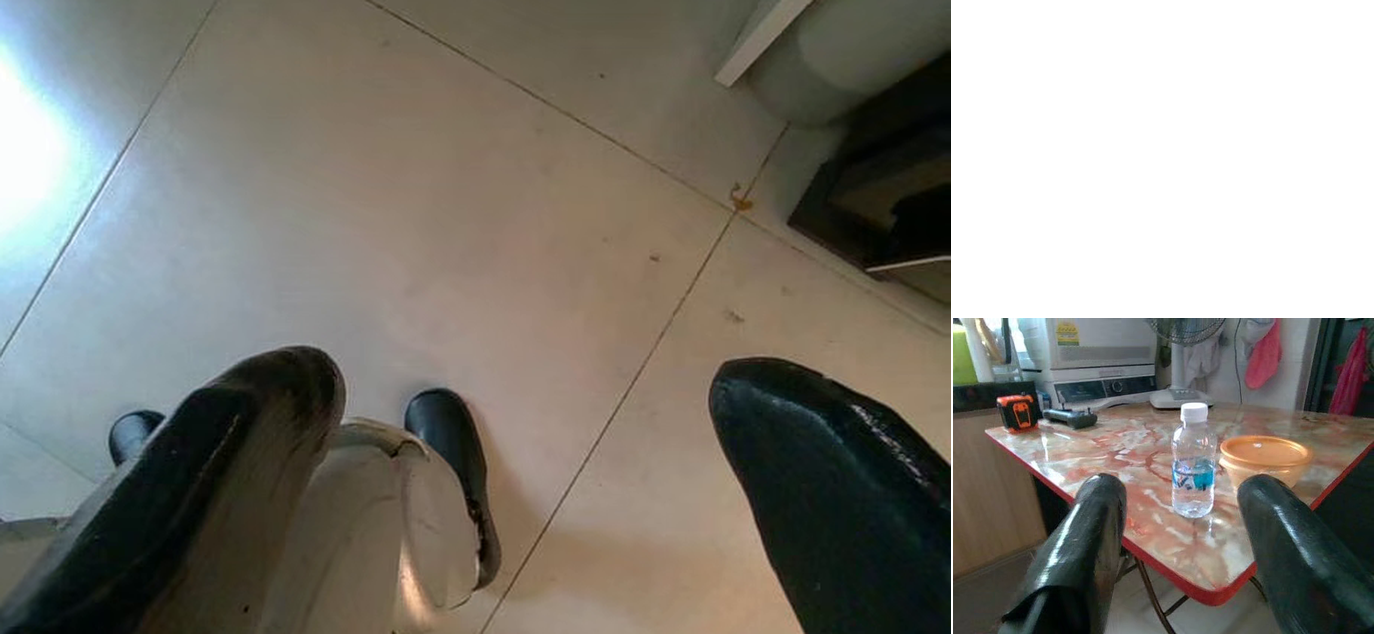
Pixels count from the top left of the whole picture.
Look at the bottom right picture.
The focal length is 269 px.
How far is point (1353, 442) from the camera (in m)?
0.605
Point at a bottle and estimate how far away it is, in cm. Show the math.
Location: (1192, 459)
Endpoints: (1172, 460), (1216, 460)
Size in pixels = 1216 - 1172 = 44 px
Real size ≈ 5.2 cm
Depth = focal length × real size / size in pixels = 269 × 5.2 / 44 = 31.8 cm
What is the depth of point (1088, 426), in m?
0.790
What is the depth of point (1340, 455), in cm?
52.8
